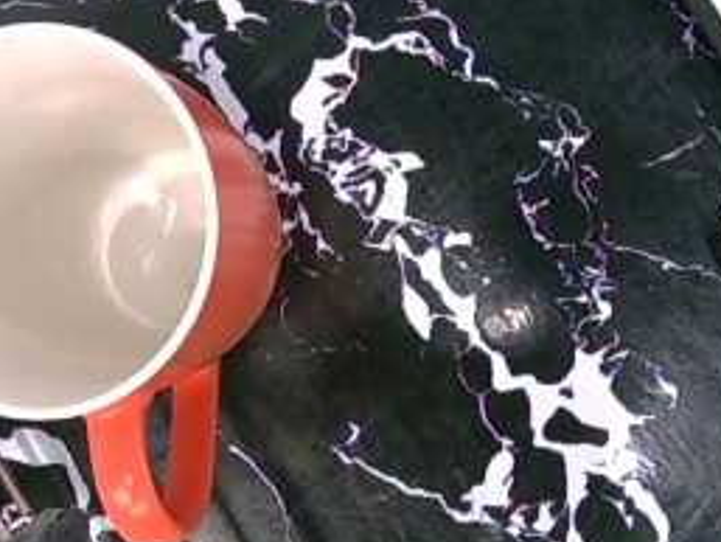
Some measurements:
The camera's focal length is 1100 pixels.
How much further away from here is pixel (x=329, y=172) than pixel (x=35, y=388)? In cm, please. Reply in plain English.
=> 8.7 cm more distance.
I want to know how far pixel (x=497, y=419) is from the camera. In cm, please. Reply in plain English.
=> The depth is 31.3 cm.
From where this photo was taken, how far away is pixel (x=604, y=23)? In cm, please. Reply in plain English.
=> It's roughly 31.1 cm from the lens.
